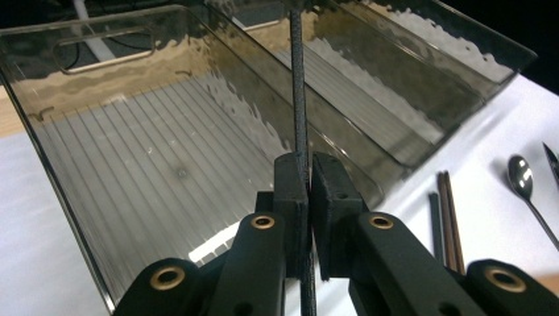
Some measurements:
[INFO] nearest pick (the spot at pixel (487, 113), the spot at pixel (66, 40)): spot at pixel (66, 40)
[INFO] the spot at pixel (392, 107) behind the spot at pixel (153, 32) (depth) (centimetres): 8.2
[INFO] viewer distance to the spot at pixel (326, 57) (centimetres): 40.2
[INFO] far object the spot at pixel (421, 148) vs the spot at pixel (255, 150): spot at pixel (421, 148)
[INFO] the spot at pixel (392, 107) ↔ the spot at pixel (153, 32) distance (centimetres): 28.1
